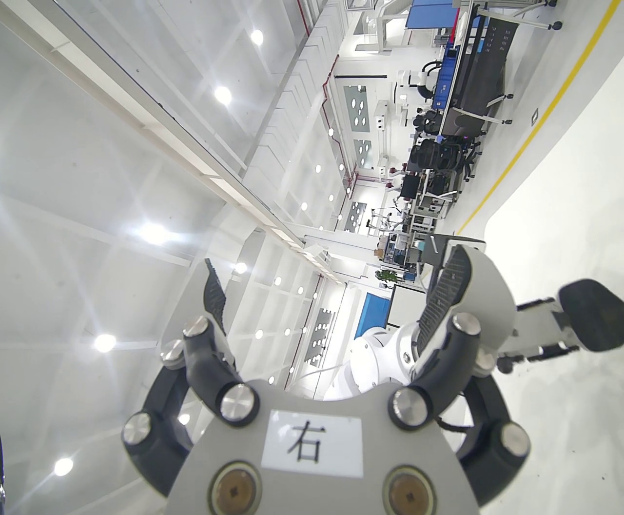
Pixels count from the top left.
What's the z-distance of the point at (108, 141) from the camera?
A) 8.1 feet
B) 4.6 feet
A)
Which one is deeper in the image, the point at (315, 214) or the point at (520, 90)?
A) the point at (520, 90)
B) the point at (315, 214)
B)
Can you estimate how far the point at (477, 104) is from the point at (350, 190)?
A) 27.3 feet
B) 13.4 feet
C) 55.3 feet
B)
I'd like the distance from the camera to the point at (477, 104).
A) 5.3 feet
B) 8.9 feet
B)
The point at (123, 246) is how far from the point at (552, 432)?
A) 21.8 feet
B) 12.0 feet
C) 6.6 feet
B)
